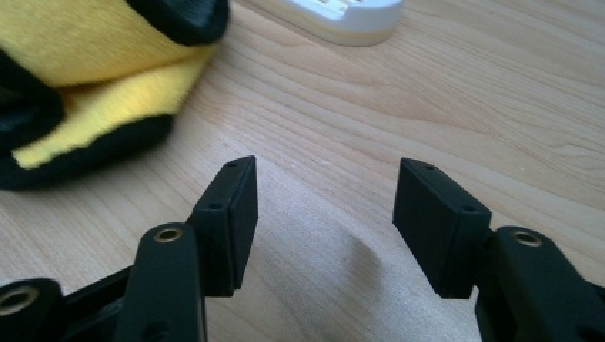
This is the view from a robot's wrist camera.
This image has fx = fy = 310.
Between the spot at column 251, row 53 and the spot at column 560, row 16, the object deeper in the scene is the spot at column 560, row 16.
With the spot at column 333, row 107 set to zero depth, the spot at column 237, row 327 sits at -0.060 m.
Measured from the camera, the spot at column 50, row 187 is 0.120 m away.
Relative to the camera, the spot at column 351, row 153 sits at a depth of 0.145 m.
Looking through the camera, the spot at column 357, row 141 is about 0.149 m away.
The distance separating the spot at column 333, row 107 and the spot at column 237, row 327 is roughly 0.110 m.
